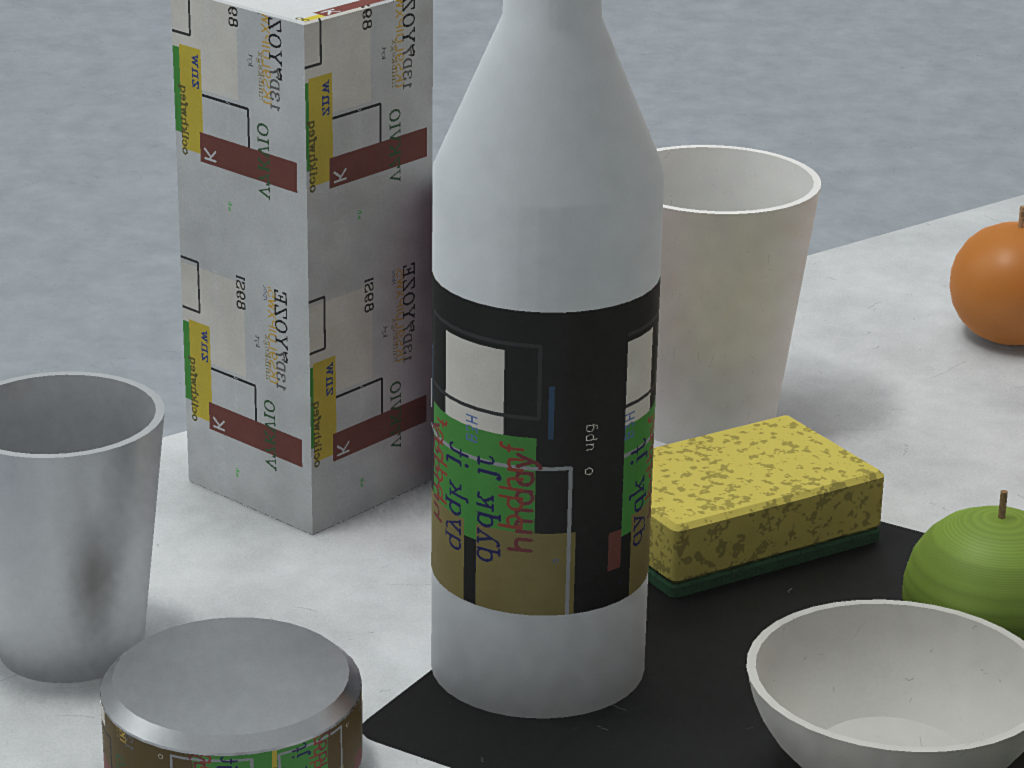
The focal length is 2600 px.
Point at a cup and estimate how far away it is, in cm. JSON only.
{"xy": [75, 520], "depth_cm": 87.8}
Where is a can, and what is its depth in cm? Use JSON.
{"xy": [233, 699], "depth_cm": 83.4}
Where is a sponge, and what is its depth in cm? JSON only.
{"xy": [755, 504], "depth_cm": 98.0}
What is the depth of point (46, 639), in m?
0.902
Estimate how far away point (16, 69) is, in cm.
482.2
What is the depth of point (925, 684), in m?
0.893
